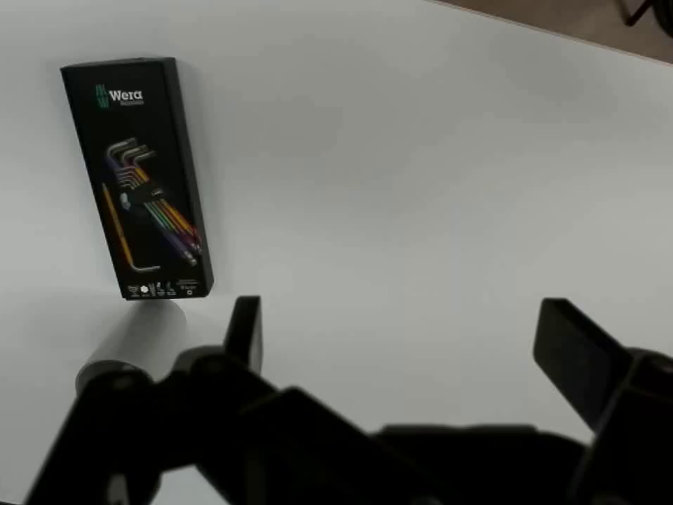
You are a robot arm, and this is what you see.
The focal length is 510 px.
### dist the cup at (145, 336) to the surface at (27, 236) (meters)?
0.181

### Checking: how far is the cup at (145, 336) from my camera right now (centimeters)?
51.8

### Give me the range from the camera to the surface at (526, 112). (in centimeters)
49.9

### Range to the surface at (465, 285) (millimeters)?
585

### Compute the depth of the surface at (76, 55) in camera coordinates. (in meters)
0.466

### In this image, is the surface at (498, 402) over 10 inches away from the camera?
yes

